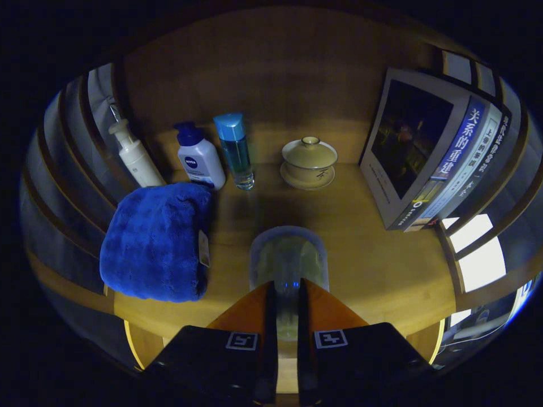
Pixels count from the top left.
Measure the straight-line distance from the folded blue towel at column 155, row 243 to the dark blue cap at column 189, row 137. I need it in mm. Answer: approximately 170 mm
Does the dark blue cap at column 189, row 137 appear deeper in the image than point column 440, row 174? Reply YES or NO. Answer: YES
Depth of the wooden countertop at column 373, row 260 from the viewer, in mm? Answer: approximately 184 mm
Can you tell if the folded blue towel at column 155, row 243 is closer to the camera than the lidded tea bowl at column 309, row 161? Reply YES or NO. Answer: YES
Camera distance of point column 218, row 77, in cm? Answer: approximately 21.1 cm
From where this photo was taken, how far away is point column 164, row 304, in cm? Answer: approximately 16.5 cm
